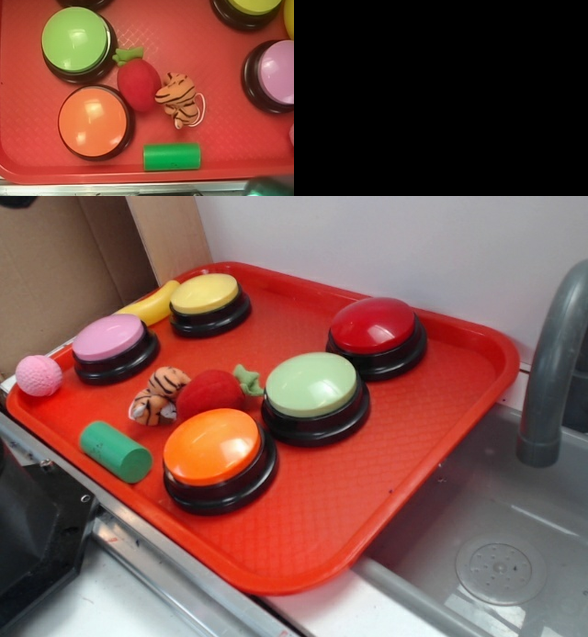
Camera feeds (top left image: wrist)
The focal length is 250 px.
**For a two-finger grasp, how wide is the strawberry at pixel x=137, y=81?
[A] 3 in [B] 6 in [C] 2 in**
[C]

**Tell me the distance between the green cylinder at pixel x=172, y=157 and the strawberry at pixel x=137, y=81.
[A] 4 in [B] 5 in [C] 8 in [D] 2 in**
[A]

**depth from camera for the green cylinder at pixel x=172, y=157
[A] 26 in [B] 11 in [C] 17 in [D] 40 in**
[B]

